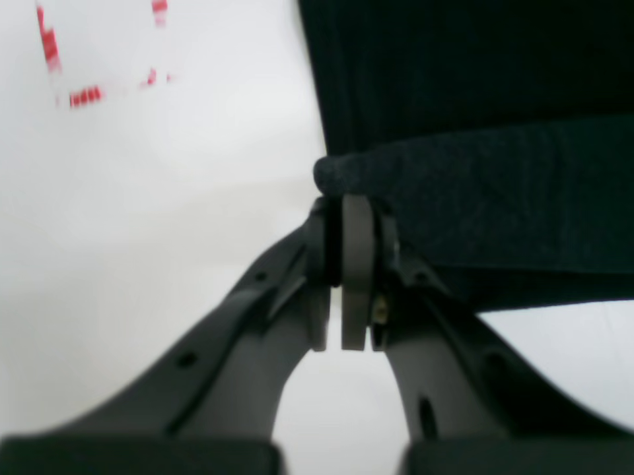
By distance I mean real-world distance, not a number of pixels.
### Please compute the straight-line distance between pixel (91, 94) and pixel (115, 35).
3.9 centimetres

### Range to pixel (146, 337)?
22.9 centimetres

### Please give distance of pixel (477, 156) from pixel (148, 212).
18.9 centimetres

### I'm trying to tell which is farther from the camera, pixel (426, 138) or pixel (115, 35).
pixel (115, 35)

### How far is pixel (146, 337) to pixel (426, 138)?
20.1 centimetres

